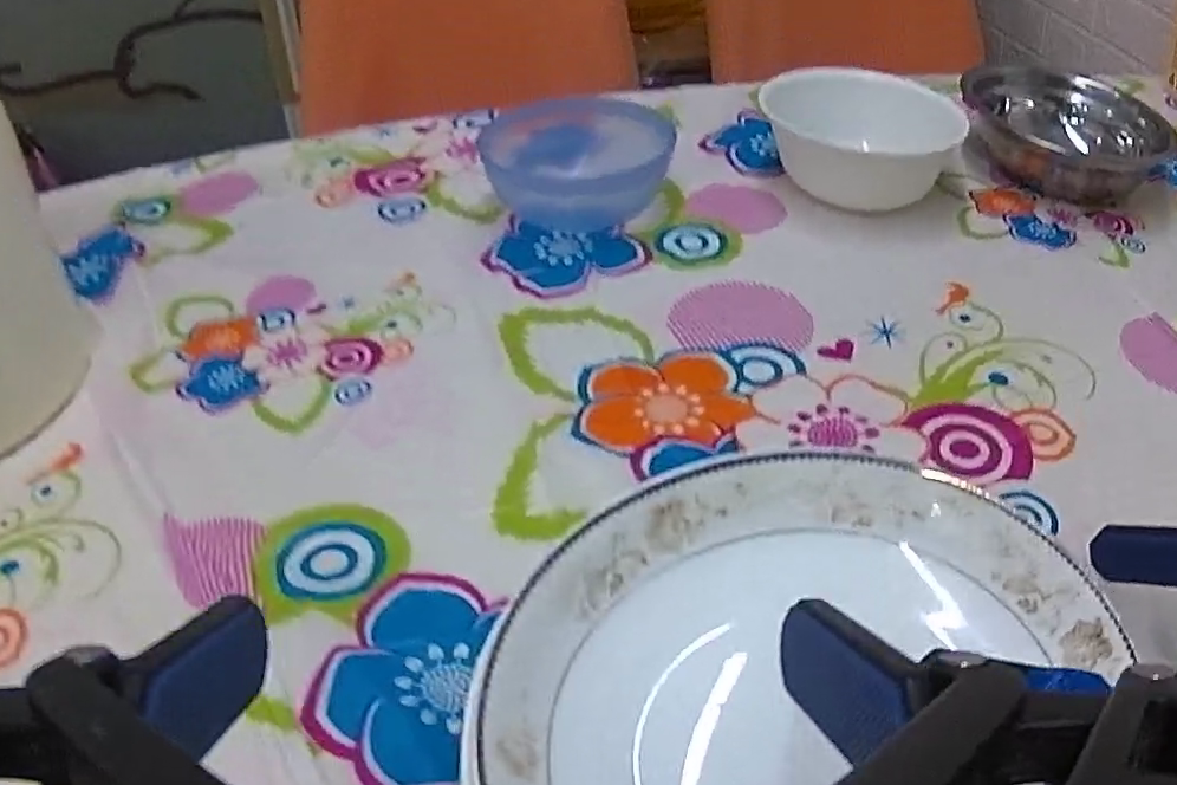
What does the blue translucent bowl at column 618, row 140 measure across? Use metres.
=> Looks like 0.089 metres.
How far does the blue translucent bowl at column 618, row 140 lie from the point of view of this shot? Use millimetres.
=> The camera is 467 millimetres from the blue translucent bowl at column 618, row 140.
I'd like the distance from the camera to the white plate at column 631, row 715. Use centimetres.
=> Estimated at 23.1 centimetres.
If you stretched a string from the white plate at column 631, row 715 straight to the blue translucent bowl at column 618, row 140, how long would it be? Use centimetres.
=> That's roughly 32.8 centimetres.
